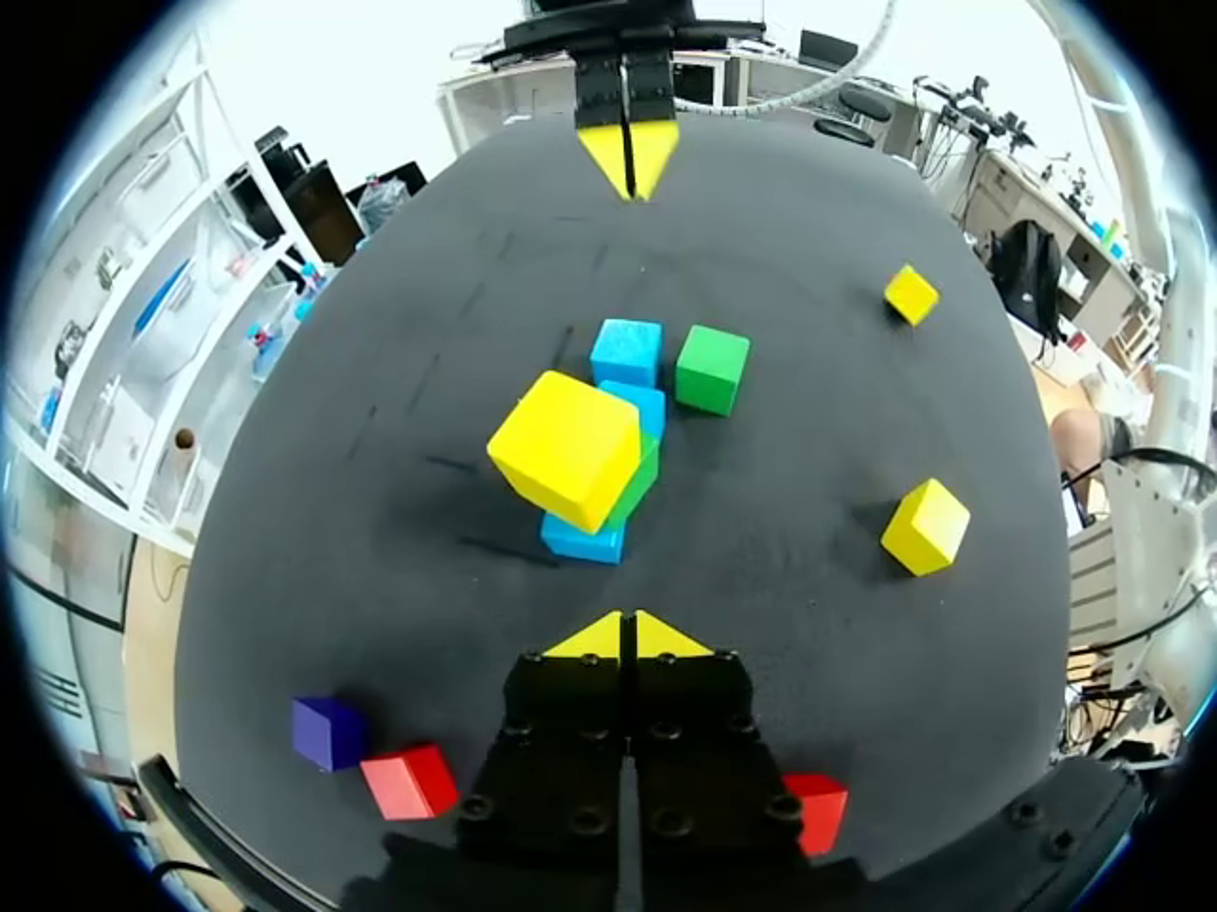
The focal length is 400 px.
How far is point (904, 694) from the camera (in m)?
0.134
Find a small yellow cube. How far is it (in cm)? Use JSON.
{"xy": [909, 293], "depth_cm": 20.5}
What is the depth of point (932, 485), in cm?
14.6
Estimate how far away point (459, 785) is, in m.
0.130
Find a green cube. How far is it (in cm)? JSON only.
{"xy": [712, 360], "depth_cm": 18.1}
